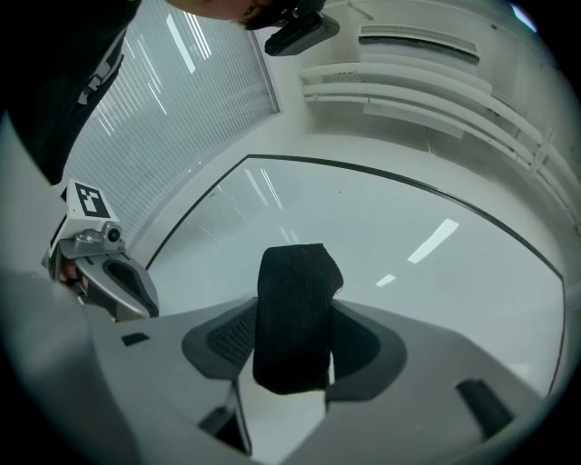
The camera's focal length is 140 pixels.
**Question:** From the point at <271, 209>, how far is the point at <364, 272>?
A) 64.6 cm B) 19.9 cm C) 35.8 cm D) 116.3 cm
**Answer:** B)

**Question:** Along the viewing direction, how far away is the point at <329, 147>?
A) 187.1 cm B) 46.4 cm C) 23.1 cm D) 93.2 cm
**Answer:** D)

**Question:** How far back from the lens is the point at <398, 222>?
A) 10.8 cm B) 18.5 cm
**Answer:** B)

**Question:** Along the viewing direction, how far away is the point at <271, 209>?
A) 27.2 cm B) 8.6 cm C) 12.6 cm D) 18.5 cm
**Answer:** A)

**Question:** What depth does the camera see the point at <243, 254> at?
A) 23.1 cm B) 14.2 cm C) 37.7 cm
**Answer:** A)

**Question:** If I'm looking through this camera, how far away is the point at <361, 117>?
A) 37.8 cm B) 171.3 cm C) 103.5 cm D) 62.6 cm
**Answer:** C)

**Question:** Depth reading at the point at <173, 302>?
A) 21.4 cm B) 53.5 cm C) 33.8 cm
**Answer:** A)

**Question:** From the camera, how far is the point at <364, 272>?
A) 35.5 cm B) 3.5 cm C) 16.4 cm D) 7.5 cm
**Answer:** C)

